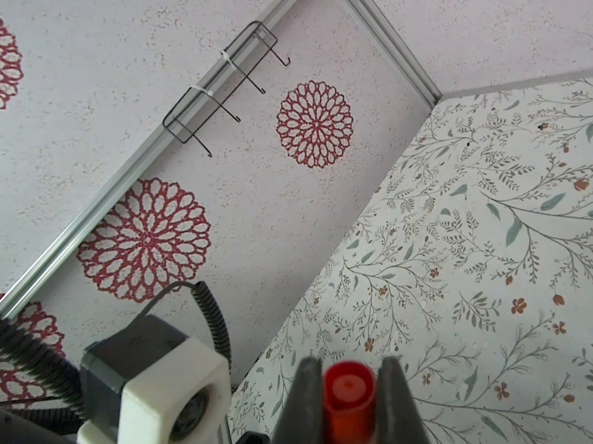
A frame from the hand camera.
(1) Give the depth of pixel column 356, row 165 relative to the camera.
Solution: 78.9cm
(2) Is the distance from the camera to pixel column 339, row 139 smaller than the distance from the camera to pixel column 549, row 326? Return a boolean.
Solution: false
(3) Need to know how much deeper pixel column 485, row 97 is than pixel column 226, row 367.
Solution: 44.5cm
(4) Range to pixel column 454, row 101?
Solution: 67.9cm
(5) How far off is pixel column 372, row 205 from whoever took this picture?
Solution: 69.9cm
